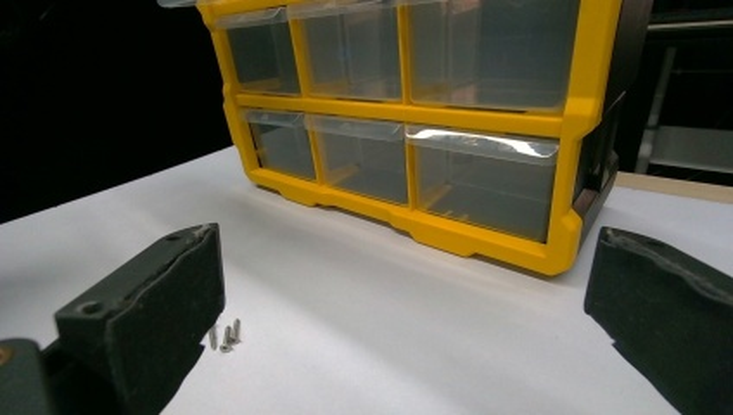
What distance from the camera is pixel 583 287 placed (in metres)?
0.26

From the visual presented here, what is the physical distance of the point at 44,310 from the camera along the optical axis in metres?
0.32

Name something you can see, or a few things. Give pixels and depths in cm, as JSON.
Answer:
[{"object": "screws", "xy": [225, 338], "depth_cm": 26.3}]

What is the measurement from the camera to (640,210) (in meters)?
0.34

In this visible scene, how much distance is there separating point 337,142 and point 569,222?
8.58 inches

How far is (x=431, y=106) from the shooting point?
286mm

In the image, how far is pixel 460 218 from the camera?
1.027 ft

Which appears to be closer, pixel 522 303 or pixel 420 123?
pixel 522 303

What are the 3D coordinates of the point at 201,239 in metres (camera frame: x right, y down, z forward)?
(-0.036, 0.007, 0.082)

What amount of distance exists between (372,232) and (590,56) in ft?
0.74

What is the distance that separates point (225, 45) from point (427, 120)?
10.67 inches

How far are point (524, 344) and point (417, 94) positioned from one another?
0.19 meters

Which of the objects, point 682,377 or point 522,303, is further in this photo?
point 522,303

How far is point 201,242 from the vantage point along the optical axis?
0.08 meters

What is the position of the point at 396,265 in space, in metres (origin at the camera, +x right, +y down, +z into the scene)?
(0.025, 0.048, 0.312)

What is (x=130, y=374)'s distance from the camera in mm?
61

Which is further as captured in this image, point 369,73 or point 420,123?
point 369,73

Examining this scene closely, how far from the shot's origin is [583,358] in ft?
0.69
